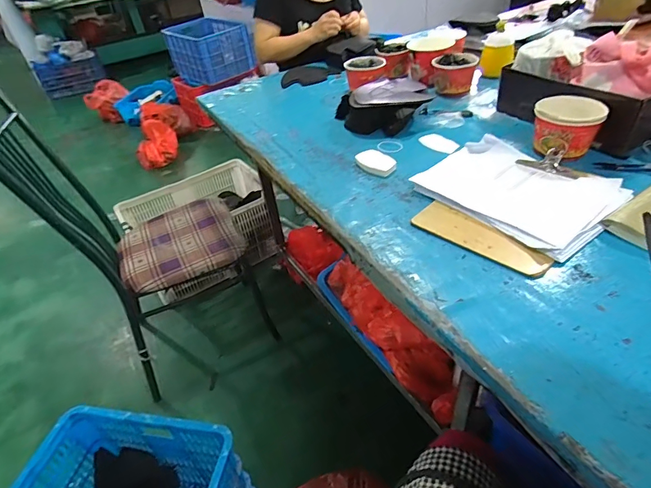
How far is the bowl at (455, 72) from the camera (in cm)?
110.3
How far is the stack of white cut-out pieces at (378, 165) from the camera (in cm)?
86.4
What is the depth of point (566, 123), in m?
0.746
